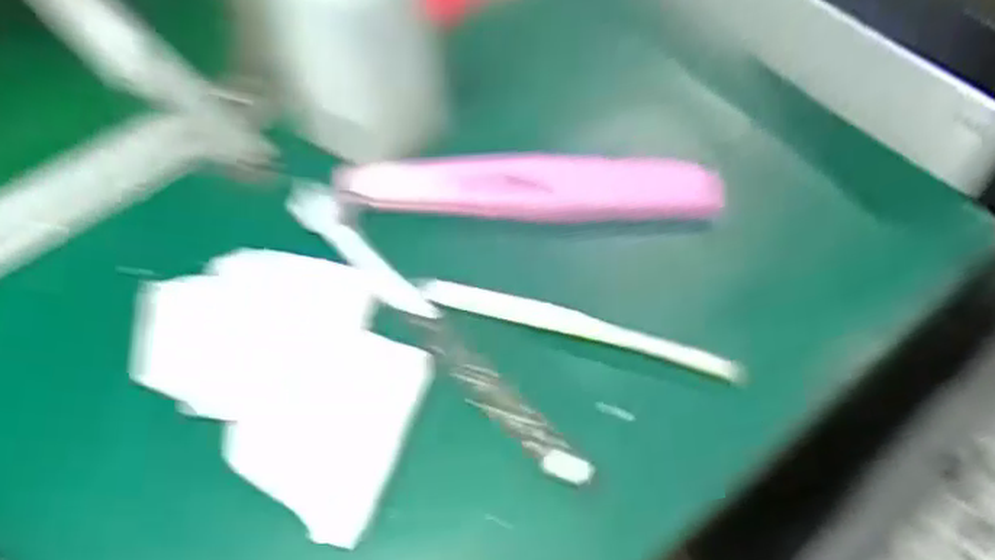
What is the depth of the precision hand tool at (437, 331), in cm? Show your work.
Edge pixels: (294, 184), (581, 483)
Real span across the line of sight ≈ 18.1 cm
Apparent span = √((581 - 294)² + (483 - 184)²) = 414 px
Focal length ≈ 820 px
Depth = focal length · real span / apparent span = 820 · 18.1 / 414 = 35.9 cm
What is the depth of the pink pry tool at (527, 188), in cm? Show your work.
Edge pixels: (335, 188), (725, 188)
Real span across the line of sight ≈ 19.2 cm
Apparent span = 725 - 335 = 390 px
Depth = focal length · real span / apparent span = 820 · 19.2 / 390 = 40.4 cm
